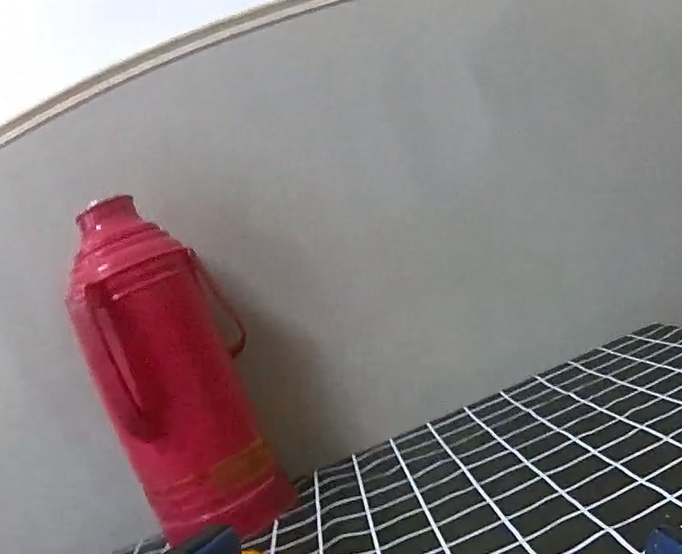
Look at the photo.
What distance is the spot at x=636, y=288 from the camera at? Tell me briefly.
Answer:
Close to 73.6 centimeters.
What's the camera depth reading for the spot at x=511, y=379? Answer in a sentence.
Answer:
Its depth is about 72.1 centimeters.
How do the spot at x=400, y=97 and the spot at x=603, y=439 compare, which is closer to the camera? Answer in a sentence.
Answer:
The spot at x=603, y=439 is closer.
What's the distance from my viewpoint to the spot at x=413, y=261? Tell me briefly.
Answer:
About 72.2 centimeters.
Camera distance of the spot at x=16, y=398? Answer in a sentence.
Answer:
I'd say 69.1 centimeters.
